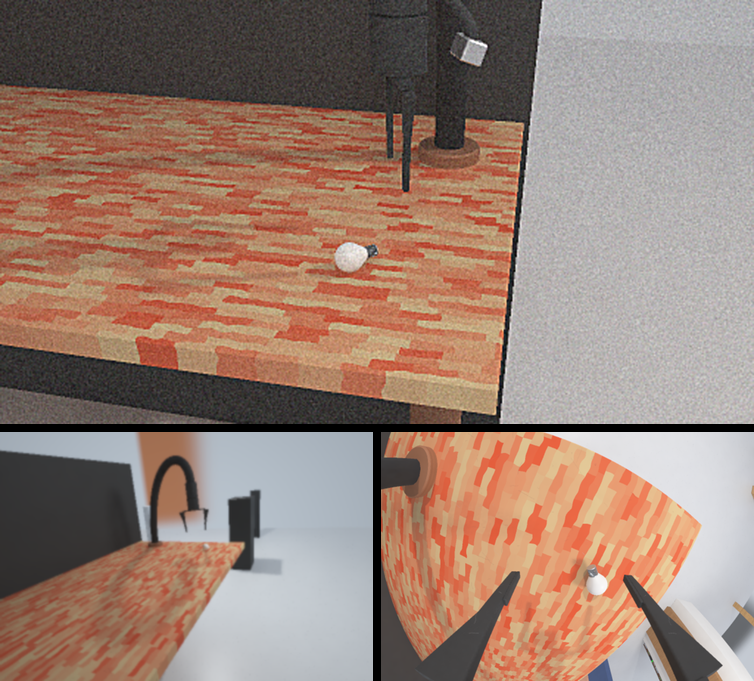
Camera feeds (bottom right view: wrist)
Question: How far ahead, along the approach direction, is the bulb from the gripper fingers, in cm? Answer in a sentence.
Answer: The forward distance from the fingertips along the tool axis to the bulb is 6.6 centimetres.

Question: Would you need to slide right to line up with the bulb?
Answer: yes

